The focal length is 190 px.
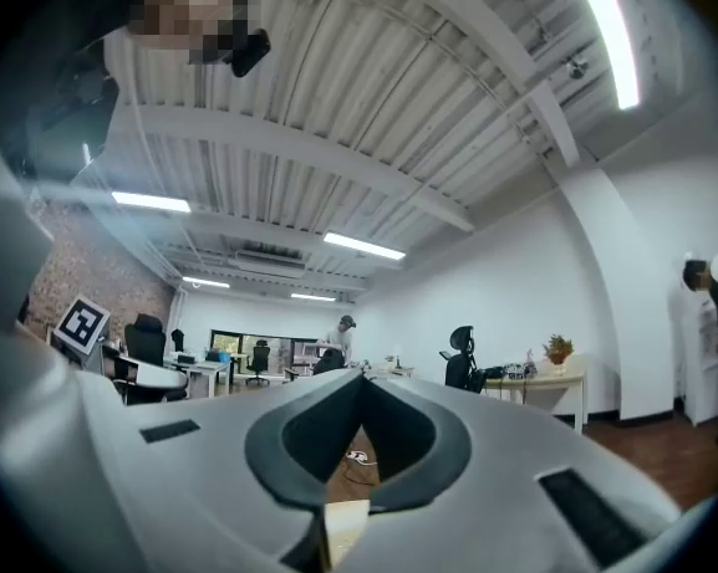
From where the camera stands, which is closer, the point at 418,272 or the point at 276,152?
the point at 276,152

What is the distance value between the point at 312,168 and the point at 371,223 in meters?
1.301

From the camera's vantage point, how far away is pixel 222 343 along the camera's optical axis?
14.976ft

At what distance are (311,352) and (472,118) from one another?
621.6 centimetres

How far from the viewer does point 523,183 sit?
5.768 ft

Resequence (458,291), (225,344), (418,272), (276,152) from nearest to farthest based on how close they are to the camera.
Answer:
1. (276,152)
2. (458,291)
3. (418,272)
4. (225,344)

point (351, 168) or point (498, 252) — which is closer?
point (351, 168)

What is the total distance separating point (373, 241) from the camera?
238.5 cm

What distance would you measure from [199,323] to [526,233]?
694.1 centimetres

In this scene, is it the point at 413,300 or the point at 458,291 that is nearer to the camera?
the point at 458,291

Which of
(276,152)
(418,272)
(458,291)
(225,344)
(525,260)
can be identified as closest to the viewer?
(276,152)

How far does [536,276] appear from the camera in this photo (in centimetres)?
169.7

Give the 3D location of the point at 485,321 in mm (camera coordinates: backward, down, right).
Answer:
(-2270, 495, 1733)

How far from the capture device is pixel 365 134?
1.514 metres

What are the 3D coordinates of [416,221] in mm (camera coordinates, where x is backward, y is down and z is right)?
(-2881, -1054, 933)

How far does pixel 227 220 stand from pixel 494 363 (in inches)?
172.55

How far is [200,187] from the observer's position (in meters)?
1.929

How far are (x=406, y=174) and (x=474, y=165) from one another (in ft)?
2.778

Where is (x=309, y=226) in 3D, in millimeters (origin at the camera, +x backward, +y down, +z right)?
(-2981, -988, -831)

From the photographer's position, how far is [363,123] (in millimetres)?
1393

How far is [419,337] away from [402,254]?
1687mm

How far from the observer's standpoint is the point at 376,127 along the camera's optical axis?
1439mm

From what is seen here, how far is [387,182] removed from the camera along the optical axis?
1.768 metres
